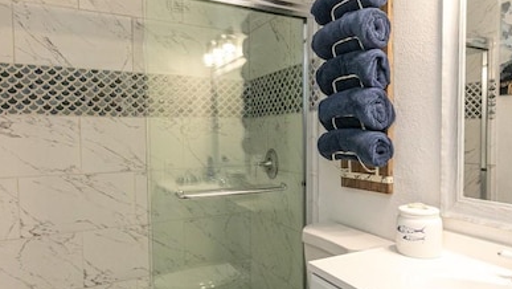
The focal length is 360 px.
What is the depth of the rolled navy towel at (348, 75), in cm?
131.1
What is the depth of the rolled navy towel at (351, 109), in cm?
129.0
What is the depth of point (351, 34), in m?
1.28
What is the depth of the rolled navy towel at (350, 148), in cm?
129.7
